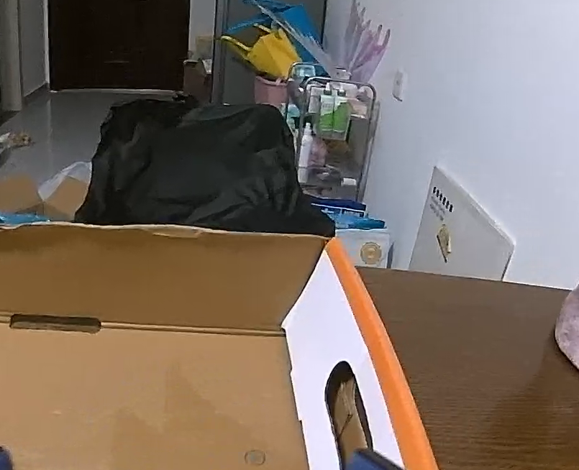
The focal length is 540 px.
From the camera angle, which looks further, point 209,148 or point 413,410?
point 209,148

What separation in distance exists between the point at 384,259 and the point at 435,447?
1.318 m

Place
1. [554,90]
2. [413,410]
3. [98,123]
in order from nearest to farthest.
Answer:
[413,410] < [554,90] < [98,123]

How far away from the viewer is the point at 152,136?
129.3 centimetres

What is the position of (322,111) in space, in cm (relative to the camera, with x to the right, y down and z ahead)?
(11.5, -39.8, 169.4)

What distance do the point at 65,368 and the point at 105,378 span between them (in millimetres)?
25

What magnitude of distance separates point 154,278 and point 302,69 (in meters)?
1.911

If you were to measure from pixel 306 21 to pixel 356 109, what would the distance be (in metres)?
0.710

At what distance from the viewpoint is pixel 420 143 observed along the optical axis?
57.29 inches

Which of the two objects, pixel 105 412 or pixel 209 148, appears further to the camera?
pixel 209 148

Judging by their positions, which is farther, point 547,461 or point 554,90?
point 554,90

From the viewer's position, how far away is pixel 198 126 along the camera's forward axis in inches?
52.15

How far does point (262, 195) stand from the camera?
1.320 metres

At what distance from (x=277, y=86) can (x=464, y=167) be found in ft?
4.130

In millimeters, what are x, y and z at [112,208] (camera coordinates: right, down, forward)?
(-395, -65, 1167)

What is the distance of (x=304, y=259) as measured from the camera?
30.7 centimetres

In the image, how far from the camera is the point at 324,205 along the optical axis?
175.8 cm

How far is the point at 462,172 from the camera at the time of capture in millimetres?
1208

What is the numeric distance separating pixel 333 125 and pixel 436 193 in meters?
0.517

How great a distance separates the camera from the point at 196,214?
4.325ft

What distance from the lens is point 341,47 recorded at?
2271 millimetres

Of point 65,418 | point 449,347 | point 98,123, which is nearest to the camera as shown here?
point 65,418

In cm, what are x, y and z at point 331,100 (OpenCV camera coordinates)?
(14.5, -43.2, 168.1)
